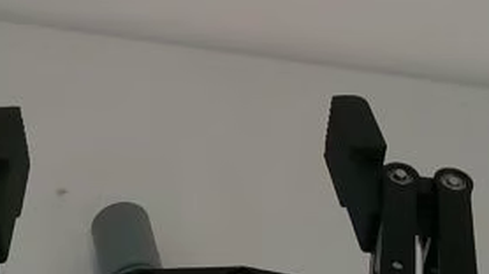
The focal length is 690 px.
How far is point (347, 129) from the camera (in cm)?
15.9
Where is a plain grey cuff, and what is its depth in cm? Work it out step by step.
Position in the image: (124, 239)
Opposite edges: (93, 243), (151, 232)
Span in the image = √((151 − 93)² + (243 − 232)²) = 59 px
Real span ≈ 2.5 cm
Depth = focal length × real span ÷ span in the image = 690 × 2.5 ÷ 59 = 29.2 cm
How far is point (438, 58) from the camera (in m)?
0.445
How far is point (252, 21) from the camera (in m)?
0.462
